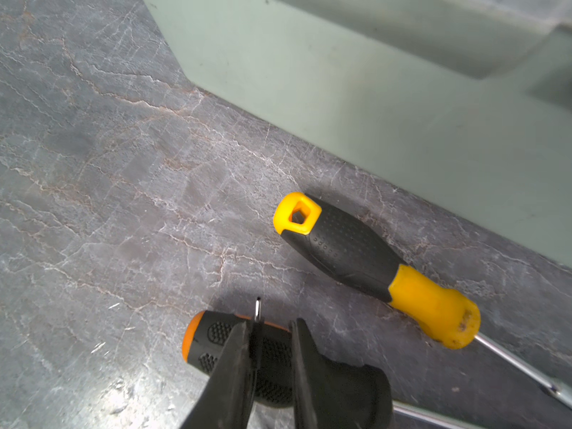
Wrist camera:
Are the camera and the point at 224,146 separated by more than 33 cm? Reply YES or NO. NO
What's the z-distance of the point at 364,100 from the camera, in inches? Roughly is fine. Depth: 4 in.
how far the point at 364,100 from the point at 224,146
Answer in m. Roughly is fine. About 0.10 m.
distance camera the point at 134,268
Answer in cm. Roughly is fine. It's 14 cm away.
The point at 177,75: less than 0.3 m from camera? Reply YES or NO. YES
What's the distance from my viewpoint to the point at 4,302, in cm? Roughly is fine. The camera is 13 cm from the point at 4,302.
